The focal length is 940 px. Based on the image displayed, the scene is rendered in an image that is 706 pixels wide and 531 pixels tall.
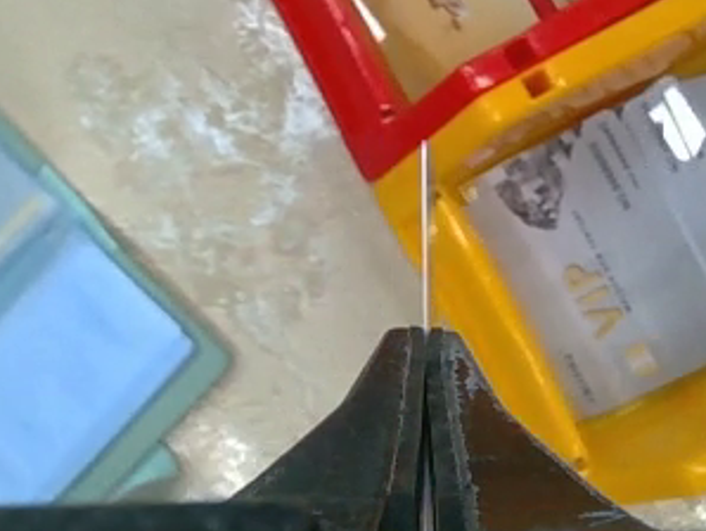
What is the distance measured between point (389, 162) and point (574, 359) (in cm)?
9.3

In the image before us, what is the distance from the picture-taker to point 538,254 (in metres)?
0.314

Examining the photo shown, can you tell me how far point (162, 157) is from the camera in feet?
1.129

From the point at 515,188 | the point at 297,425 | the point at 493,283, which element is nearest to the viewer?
the point at 493,283

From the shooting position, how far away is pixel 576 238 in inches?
12.13

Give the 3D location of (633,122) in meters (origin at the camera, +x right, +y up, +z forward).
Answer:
(0.092, 0.047, 0.299)

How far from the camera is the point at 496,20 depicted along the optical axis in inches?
12.76

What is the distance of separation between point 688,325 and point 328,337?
4.88 inches

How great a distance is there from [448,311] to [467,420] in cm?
19.3

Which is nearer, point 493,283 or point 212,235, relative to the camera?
point 493,283

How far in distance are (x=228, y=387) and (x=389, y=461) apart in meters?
0.253

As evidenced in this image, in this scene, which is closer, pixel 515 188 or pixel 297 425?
pixel 515 188

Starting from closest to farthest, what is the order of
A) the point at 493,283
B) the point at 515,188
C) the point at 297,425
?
1. the point at 493,283
2. the point at 515,188
3. the point at 297,425

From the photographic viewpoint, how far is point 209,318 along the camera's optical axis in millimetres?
340

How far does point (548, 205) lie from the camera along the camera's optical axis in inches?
12.22

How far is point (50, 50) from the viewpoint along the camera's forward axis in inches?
13.81

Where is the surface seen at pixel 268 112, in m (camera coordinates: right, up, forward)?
(-0.030, 0.055, 0.339)

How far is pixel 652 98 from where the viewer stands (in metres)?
0.297

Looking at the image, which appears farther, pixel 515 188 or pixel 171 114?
pixel 171 114

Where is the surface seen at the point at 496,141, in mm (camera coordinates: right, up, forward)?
(41, 36, 264)

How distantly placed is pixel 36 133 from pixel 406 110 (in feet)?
0.495

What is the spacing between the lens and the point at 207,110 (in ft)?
1.123

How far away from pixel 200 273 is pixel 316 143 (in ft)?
0.205
